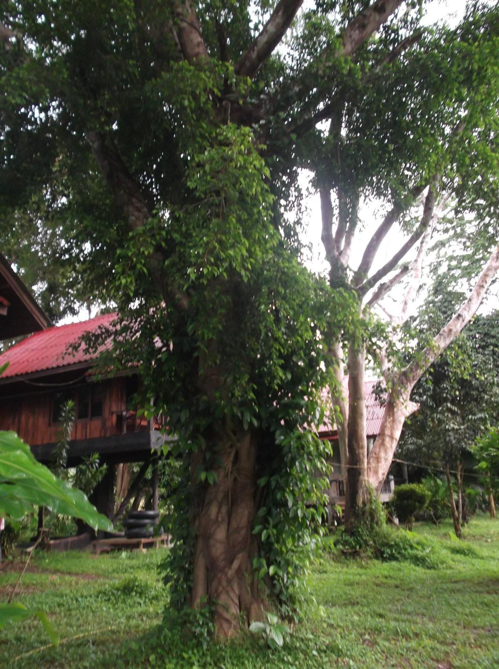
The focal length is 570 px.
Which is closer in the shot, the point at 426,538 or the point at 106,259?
the point at 106,259

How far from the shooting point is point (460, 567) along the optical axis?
9.66 meters

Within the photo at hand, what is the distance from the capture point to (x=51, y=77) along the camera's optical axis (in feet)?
20.0

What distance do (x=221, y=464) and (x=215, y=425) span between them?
38cm

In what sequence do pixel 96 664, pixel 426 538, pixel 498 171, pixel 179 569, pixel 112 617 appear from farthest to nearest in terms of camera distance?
pixel 426 538 → pixel 498 171 → pixel 112 617 → pixel 179 569 → pixel 96 664

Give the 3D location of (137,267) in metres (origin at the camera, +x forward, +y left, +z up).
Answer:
(5.02, 0.99, 0.59)

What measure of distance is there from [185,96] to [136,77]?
50.4 inches

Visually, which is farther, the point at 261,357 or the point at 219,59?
the point at 219,59

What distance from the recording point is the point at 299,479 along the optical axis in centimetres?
529

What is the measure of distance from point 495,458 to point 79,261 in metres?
6.35

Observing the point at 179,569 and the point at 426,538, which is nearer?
the point at 179,569

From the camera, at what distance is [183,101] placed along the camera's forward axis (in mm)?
5828

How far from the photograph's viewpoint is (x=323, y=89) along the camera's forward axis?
21.6 ft

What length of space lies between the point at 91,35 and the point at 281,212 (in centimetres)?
290

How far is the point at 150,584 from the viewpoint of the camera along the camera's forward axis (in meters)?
7.90

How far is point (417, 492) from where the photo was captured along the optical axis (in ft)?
54.2

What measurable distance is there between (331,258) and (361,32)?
3.22 meters

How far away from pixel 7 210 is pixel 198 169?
3.50 meters

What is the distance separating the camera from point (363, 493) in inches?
419

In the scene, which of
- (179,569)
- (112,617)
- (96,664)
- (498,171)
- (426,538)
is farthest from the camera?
(426,538)

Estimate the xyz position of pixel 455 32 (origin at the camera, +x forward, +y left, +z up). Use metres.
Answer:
(7.30, -2.65, 3.88)

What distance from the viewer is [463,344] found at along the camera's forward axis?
38.2 feet

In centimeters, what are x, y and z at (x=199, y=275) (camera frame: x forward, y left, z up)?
(533, 47, 56)
